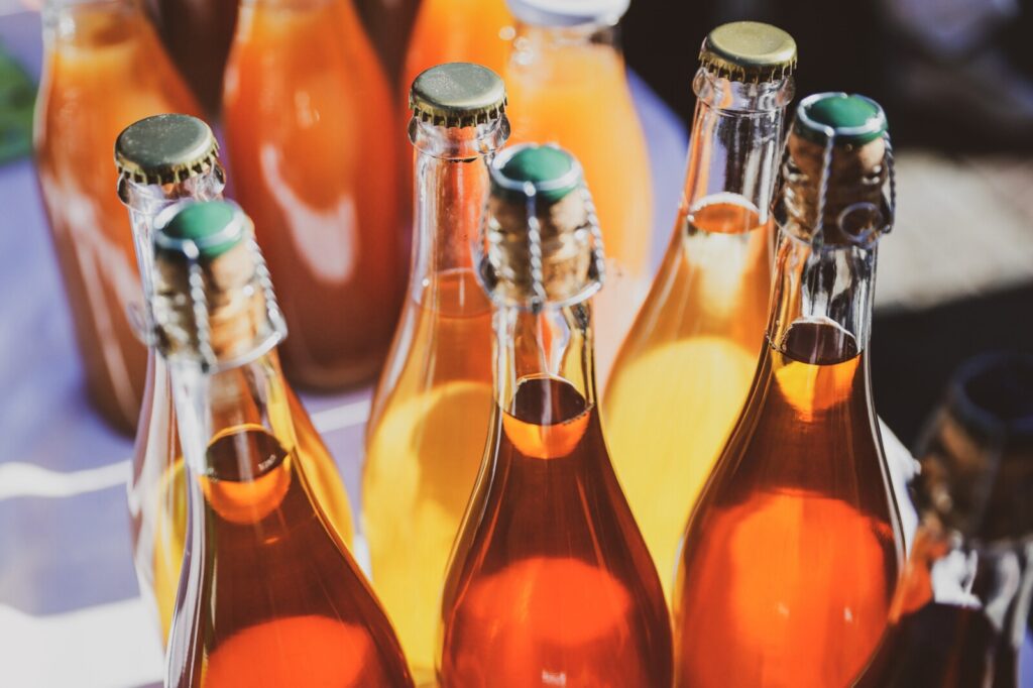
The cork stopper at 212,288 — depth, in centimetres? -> 40.7 centimetres
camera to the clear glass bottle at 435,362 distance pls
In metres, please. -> 0.583 metres
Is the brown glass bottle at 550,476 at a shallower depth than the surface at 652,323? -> yes
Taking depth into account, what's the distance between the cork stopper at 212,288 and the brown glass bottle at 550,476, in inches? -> 5.5 inches
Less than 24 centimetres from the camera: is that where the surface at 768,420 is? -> no
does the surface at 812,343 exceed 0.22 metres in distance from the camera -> yes
